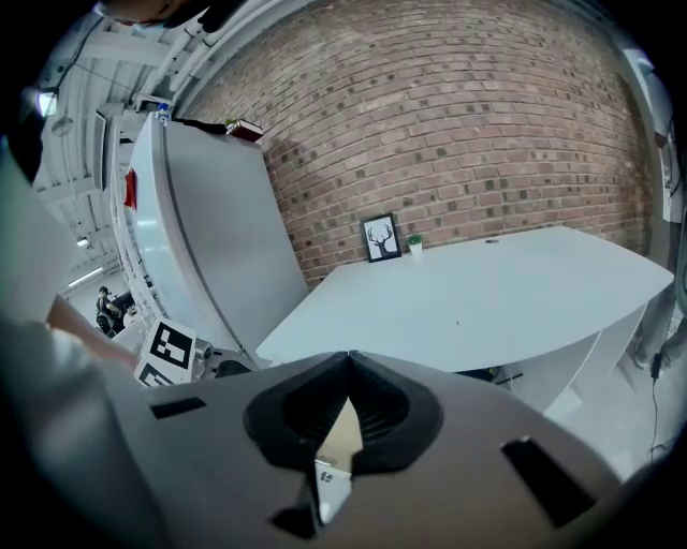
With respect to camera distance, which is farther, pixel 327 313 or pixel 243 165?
pixel 243 165

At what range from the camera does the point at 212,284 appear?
404 mm

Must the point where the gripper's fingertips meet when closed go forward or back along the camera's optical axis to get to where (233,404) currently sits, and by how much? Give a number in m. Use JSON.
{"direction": "back", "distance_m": 0.065}

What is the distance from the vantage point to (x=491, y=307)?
0.859 feet

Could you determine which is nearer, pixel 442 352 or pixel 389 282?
pixel 442 352

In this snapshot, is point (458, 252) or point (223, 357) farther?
point (458, 252)

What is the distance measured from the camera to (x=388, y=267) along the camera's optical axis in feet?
2.087

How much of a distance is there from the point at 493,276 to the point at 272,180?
1.046 meters

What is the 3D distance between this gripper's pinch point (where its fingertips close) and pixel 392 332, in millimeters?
225

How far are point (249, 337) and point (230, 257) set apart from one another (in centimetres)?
28.1

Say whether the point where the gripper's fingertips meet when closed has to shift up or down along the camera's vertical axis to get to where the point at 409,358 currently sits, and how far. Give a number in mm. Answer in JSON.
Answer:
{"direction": "down", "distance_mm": 82}

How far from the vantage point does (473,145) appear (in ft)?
1.555

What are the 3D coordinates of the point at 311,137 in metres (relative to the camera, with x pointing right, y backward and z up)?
(-0.179, -0.637, 0.654)

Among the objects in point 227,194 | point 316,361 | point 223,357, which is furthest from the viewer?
point 227,194

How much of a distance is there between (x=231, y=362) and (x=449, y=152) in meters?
0.947

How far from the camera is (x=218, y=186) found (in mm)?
444

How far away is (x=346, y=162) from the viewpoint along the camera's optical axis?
25.66 inches

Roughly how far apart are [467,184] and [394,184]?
319 mm

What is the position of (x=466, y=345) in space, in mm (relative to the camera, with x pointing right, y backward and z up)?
(187, -215, -114)

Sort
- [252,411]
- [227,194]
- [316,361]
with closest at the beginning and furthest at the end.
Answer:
[252,411], [316,361], [227,194]

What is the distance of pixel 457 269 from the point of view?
0.444 m

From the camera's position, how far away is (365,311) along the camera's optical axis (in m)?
0.403

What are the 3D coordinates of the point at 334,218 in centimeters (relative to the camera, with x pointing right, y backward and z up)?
(-7.3, -77.5, 27.6)

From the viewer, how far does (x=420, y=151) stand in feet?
1.823

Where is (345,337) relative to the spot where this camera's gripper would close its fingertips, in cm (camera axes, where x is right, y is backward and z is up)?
(-0.2, -22.8, -8.1)

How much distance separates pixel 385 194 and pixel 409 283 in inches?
17.02

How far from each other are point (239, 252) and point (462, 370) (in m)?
0.681
